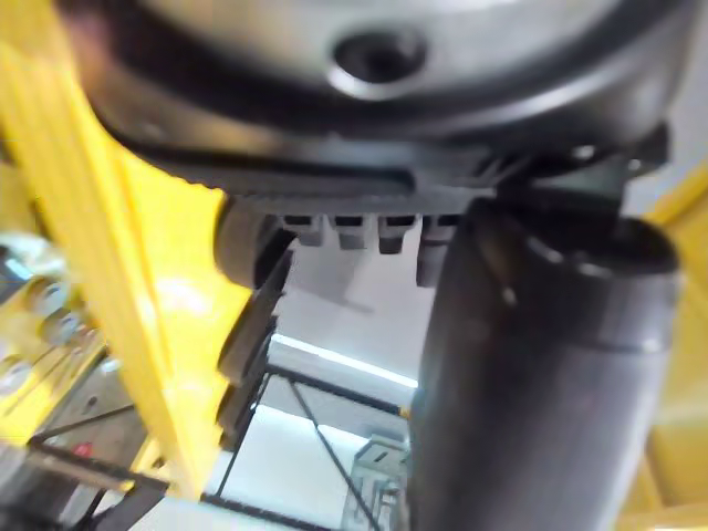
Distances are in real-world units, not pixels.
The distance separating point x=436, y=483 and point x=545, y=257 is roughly 2 inches.
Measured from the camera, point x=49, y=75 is 4 inches away.
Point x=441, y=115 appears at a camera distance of 2 inches.
